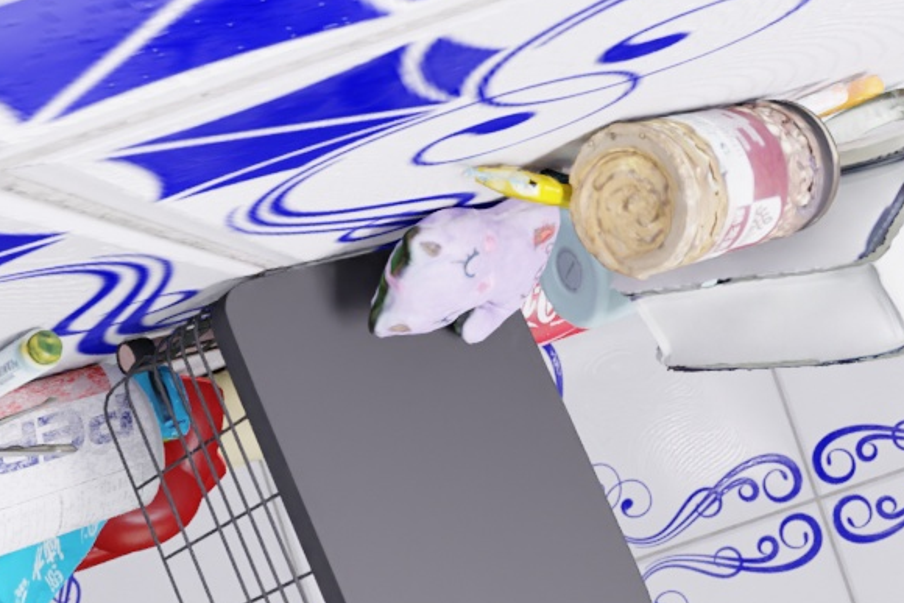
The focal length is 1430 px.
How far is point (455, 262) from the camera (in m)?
0.59
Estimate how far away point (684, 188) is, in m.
0.52
